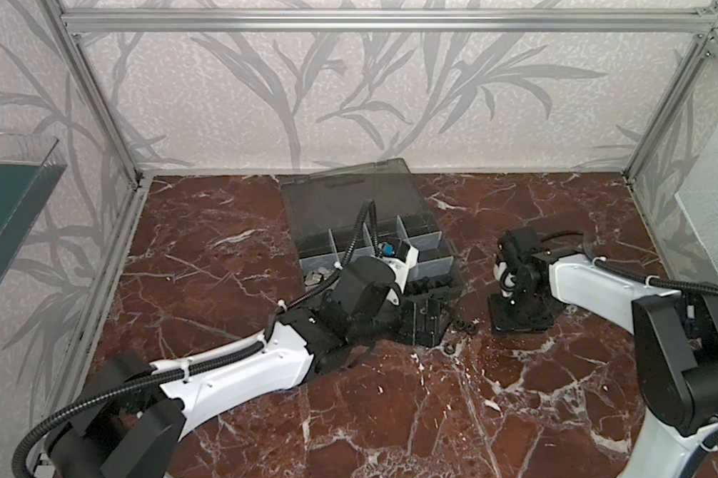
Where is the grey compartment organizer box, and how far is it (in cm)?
(322, 233), 105.5 cm
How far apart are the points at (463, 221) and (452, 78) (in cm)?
30.6
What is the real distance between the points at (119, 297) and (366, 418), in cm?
53.4
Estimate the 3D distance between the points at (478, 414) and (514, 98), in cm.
65.7
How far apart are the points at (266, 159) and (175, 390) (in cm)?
84.5
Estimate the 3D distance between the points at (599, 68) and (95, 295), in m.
1.140
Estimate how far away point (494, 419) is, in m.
0.878
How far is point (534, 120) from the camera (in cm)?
118.4
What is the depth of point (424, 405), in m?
0.890
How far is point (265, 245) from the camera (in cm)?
111.2
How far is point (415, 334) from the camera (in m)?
0.732
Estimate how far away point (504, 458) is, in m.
0.835
